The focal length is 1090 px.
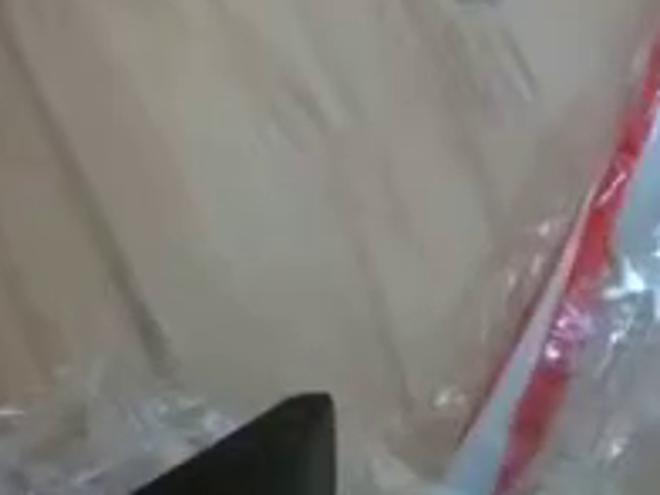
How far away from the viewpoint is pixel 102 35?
0.462ft

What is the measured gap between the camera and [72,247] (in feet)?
0.448

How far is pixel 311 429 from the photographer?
0.098 m

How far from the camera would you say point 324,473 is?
0.330ft

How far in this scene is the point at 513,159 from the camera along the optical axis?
0.133 meters

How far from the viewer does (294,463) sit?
0.298 ft

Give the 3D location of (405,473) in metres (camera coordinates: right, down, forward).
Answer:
(0.009, 0.026, 0.128)

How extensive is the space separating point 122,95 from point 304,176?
0.081ft

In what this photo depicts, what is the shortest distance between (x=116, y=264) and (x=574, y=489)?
0.199 feet

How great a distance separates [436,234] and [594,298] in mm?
21

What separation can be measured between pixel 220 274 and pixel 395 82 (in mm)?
32

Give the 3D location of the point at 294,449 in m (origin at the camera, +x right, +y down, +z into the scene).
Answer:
(-0.003, 0.017, 0.092)

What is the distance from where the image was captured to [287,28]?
0.138 m

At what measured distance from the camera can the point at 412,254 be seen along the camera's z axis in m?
0.132

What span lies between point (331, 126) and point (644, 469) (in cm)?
5.6

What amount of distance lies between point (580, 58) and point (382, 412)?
1.96 inches

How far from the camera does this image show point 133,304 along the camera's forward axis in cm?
13.5

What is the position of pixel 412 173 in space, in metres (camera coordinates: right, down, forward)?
(0.010, -0.009, 0.134)
